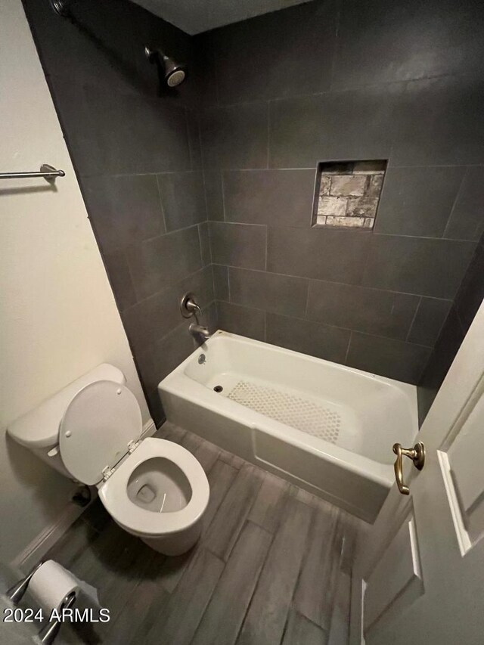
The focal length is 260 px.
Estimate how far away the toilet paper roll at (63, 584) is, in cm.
66.4
